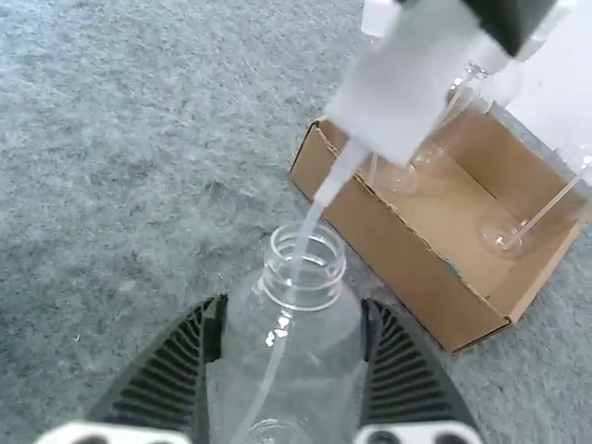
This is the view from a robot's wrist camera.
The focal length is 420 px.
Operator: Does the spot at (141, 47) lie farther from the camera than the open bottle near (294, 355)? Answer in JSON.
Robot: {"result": true}
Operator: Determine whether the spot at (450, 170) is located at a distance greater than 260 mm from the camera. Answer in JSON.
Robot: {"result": true}
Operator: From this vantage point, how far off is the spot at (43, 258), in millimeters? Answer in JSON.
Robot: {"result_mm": 219}
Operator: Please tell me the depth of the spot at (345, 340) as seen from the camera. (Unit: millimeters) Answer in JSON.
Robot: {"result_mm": 129}
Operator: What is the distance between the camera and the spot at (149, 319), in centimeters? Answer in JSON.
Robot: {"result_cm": 22.3}
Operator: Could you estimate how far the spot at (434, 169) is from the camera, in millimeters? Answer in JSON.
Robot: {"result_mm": 402}
